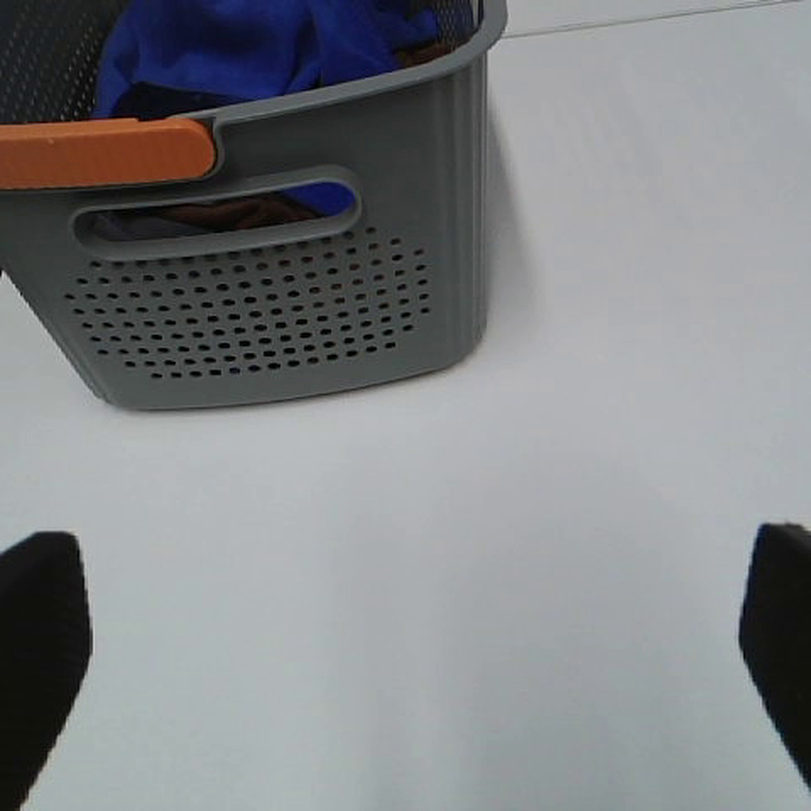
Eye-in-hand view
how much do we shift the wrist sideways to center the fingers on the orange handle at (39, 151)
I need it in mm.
Something like 137 millimetres left.

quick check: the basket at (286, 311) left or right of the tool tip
Left, no doubt.

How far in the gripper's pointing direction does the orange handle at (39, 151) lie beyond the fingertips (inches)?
That'd be 8.7 inches.

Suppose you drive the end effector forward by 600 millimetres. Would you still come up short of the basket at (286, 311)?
no

